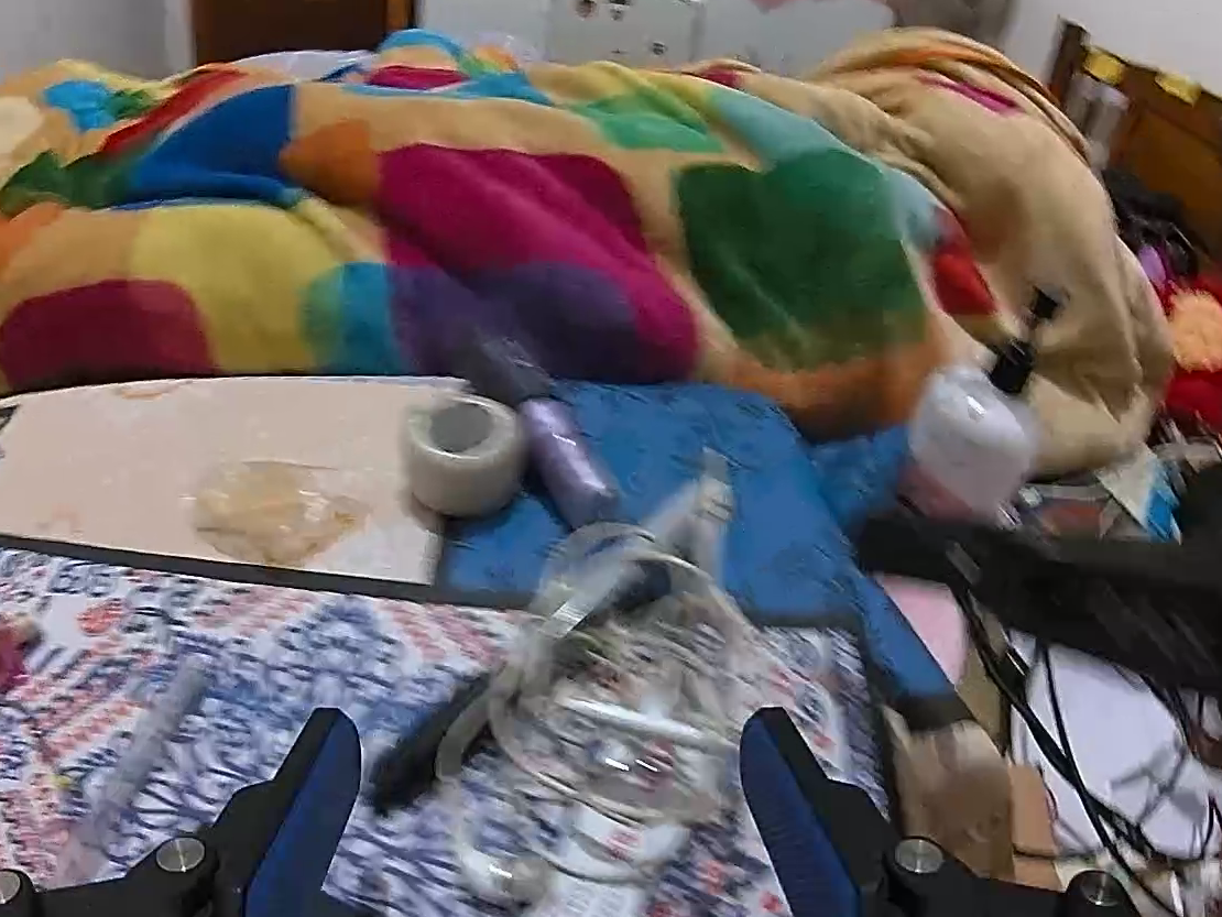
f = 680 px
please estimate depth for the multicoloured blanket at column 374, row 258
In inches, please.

Estimated at 12.1 inches.

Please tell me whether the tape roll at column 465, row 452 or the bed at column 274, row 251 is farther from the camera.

The bed lies farther out.

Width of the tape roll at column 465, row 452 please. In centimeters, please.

Maybe 3.9 centimeters.

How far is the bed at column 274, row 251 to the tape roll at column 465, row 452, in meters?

0.194 meters or so.

